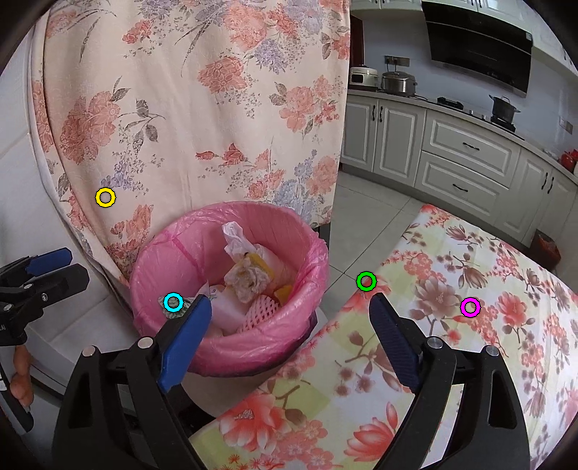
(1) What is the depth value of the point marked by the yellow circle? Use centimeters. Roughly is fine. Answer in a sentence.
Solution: I'd estimate 22 centimeters.
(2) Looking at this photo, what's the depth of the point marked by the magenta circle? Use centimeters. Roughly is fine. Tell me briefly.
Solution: Somewhere near 24 centimeters.
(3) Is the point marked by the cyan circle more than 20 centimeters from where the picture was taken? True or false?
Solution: true
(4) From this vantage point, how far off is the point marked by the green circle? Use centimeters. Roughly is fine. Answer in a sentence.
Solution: That's 30 centimeters.
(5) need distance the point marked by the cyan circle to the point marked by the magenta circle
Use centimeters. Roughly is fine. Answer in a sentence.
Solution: My estimate is 43 centimeters.
